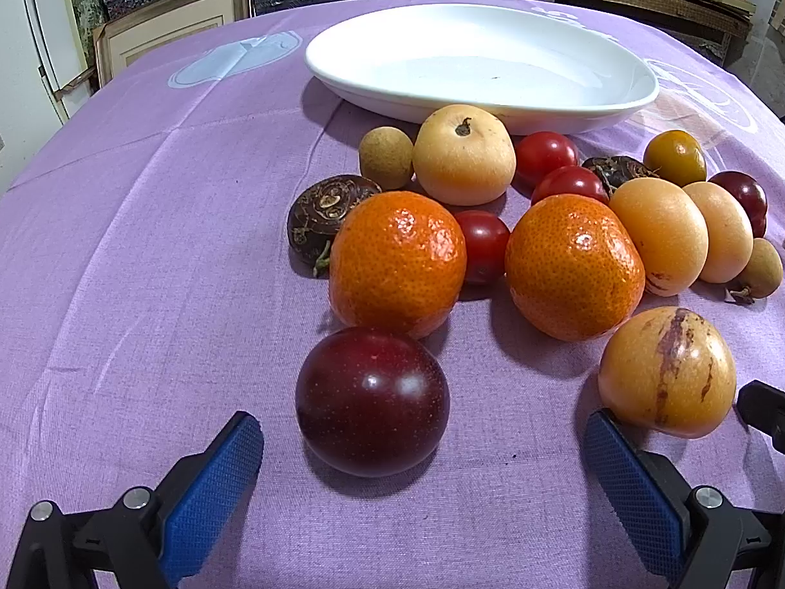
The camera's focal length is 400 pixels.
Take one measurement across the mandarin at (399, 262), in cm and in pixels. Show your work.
Physical size ≈ 3.8 cm
Opposite edges: (332, 249), (464, 275)
Apparent size = √((464 - 332)² + (275 - 249)²) = 135 px
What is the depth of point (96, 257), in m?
0.16
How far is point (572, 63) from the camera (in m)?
0.28
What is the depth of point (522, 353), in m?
0.13
